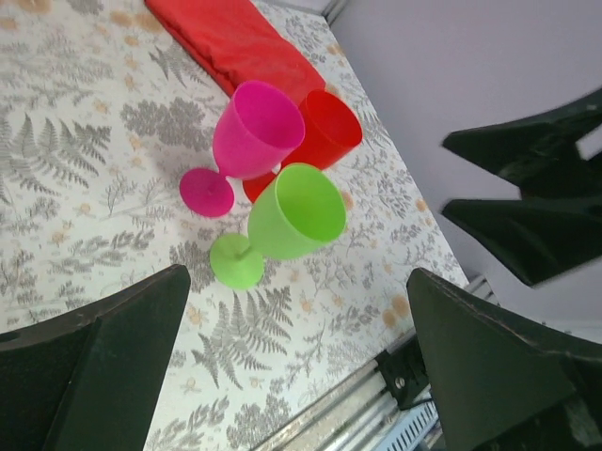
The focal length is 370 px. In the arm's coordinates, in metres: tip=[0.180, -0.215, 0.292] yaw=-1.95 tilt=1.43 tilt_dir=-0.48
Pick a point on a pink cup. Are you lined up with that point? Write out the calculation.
Pink cup: at (268, 132)
Going straight down, the gripper lands at: (135, 371)
Offset right in the image: about 0.065 m
Offset up in the image: about 0.249 m
Image right, in the arm's axes = (cos(yaw), sin(yaw)) = (cos(-1.95), sin(-1.95)) = (-0.370, -0.929)
Image up, in the arm's axes = (-sin(yaw), cos(yaw)) = (0.929, -0.370)
Move = offset right * image right + offset up * image up = 0.065 * (-0.370, -0.929) + 0.249 * (0.929, -0.370) = (0.207, -0.153) m
Goal = tip + move = (0.180, -0.215) + (0.207, -0.153) = (0.387, -0.368) m
Distance to move = sqrt(0.207^2 + (-0.153)^2) = 0.257 m
Lined up (within 0.02 m)? 0.257 >= 0.02, so no
